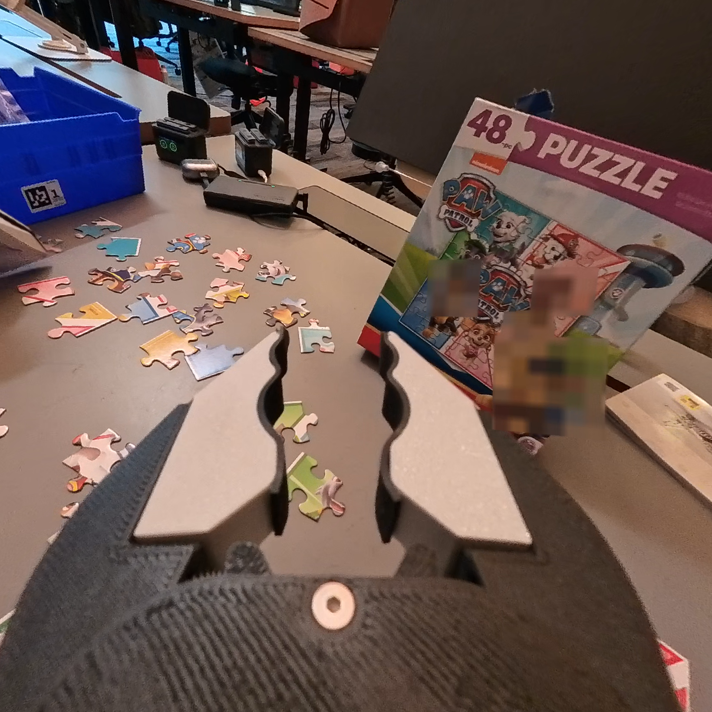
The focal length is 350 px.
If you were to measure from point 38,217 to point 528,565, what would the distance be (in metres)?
0.567

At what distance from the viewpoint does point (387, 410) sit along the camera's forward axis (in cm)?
11.5

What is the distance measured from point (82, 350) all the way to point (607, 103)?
1.515 ft

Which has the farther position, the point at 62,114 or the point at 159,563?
the point at 62,114

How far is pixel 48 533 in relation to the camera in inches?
7.60

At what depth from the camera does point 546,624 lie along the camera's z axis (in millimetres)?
52

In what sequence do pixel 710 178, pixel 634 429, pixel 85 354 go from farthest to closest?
pixel 634 429 → pixel 85 354 → pixel 710 178

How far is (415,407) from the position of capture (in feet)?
0.306

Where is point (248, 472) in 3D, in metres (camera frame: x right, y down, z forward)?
(-0.023, 0.025, 0.072)

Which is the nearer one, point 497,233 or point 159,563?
point 159,563

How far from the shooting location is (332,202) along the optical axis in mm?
605

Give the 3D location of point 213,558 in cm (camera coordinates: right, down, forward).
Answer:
(-2.7, 3.8, 6.2)

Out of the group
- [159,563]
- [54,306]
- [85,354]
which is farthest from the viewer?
[54,306]

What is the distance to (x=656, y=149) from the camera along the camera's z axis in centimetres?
27.1

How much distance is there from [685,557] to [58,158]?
708mm

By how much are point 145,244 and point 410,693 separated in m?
0.489

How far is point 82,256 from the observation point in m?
0.373

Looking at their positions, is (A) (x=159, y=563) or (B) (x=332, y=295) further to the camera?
(B) (x=332, y=295)

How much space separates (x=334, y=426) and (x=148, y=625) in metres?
0.246

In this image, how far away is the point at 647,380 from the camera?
1.347 feet

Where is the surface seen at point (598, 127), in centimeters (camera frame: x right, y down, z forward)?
(18.3, -17.2, 28.3)

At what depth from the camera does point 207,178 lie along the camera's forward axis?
0.559 m

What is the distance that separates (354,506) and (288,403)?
10.0 cm
